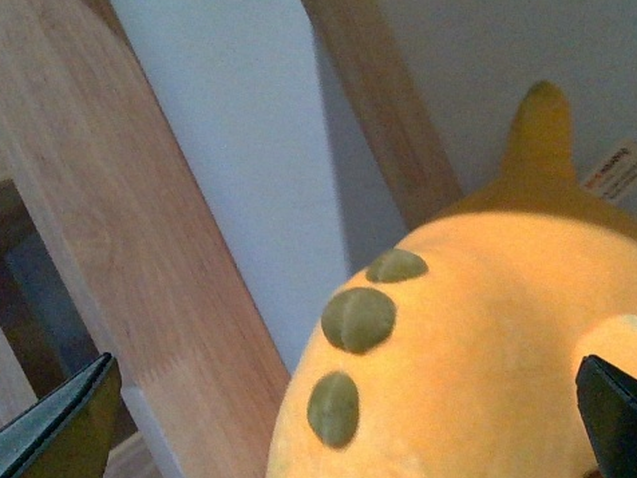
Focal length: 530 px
Q1. Give an estimate of the distance between pixel (x=525, y=322) and the large orange-yellow plush animal at (x=475, y=384). In inches, please.
A1. 1.0 inches

Q2. What's the z-distance of the large orange-yellow plush animal at (x=475, y=384) from the camera, in inches?
A2. 4.7 inches

Q3. What distance separates pixel (x=392, y=334) from pixel (x=370, y=340), in inches?
A3. 0.2 inches

